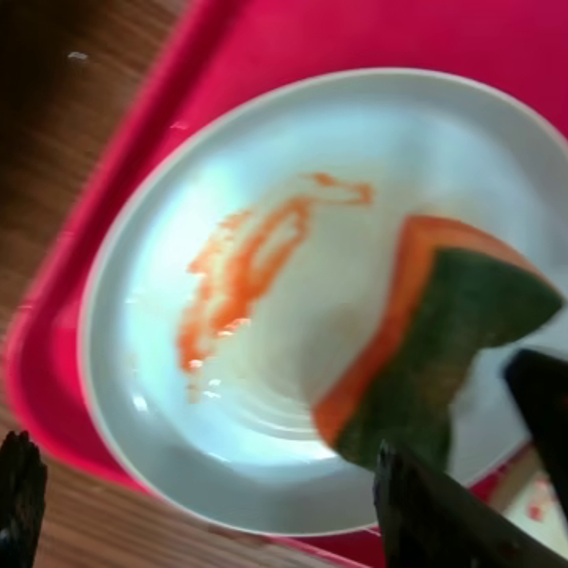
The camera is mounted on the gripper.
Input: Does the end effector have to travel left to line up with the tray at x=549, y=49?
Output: no
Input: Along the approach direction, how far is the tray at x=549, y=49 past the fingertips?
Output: 0.107 m
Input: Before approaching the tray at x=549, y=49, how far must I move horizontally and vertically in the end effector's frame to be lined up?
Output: 0.109 m to the right, 0.069 m up
